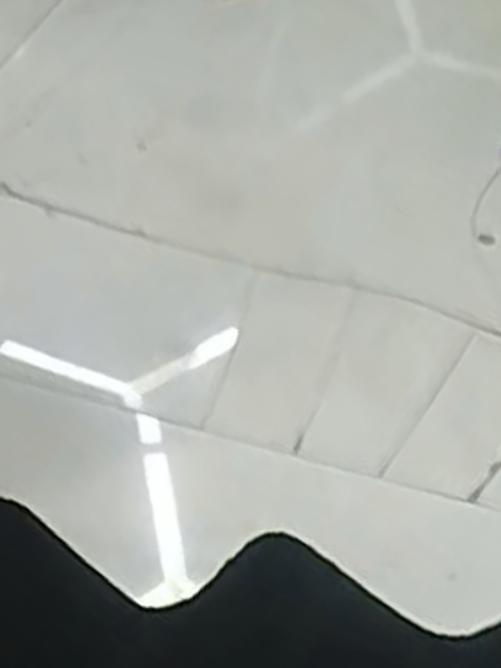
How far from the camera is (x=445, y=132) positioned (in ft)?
3.206

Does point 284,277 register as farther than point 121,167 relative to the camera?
No

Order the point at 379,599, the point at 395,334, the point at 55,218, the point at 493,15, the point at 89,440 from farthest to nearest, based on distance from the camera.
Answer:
the point at 493,15 > the point at 55,218 > the point at 395,334 > the point at 89,440 > the point at 379,599

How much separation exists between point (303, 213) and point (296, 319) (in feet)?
0.435

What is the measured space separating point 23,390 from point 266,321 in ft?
0.560

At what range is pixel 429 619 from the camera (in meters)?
0.610

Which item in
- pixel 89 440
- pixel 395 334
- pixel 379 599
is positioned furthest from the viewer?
pixel 395 334

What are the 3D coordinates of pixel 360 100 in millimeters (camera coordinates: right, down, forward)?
(88, -188, 995)

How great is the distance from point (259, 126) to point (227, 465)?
37.7cm

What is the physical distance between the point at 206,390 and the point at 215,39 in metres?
0.441

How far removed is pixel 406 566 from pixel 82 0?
2.393 feet

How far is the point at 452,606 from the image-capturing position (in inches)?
24.38

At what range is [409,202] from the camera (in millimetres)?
921

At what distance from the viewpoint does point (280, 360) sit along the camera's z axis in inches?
29.99

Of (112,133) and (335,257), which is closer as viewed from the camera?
(335,257)

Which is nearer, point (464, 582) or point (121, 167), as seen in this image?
point (464, 582)

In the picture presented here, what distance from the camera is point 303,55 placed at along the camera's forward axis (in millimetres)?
1038

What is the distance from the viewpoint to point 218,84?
1.016 meters

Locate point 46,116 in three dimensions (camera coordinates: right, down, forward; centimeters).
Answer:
(-16.8, -17.7, 98.1)

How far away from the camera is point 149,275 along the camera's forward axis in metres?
0.834

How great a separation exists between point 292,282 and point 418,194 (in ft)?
0.521

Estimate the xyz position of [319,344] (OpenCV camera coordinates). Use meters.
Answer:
(0.045, 0.008, 0.779)

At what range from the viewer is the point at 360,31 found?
1.079m
